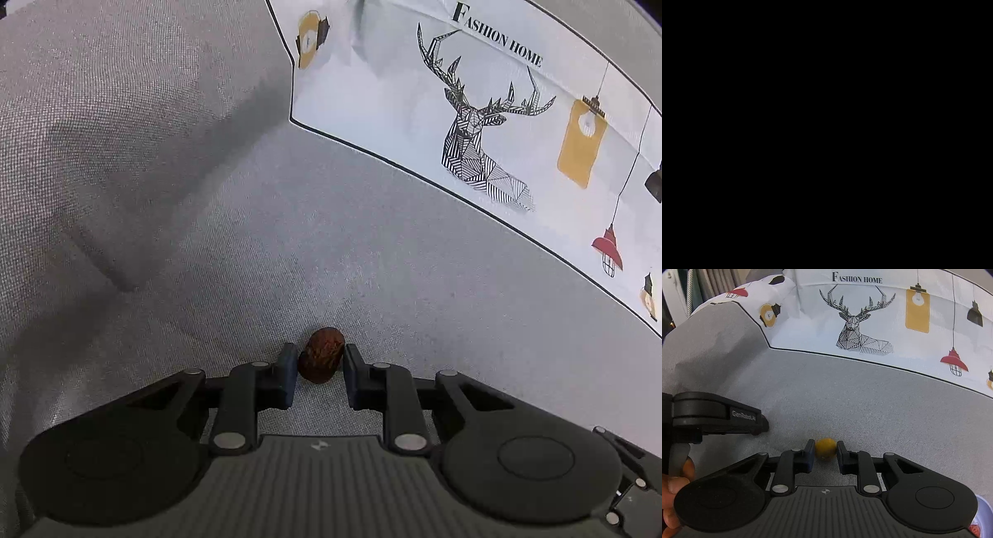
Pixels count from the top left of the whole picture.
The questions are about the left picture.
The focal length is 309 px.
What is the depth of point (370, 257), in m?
0.214
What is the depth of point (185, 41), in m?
0.113
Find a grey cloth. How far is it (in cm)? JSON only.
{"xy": [373, 257], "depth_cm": 21.4}
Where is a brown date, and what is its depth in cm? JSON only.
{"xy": [322, 354], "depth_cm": 14.7}
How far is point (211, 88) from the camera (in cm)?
13.8
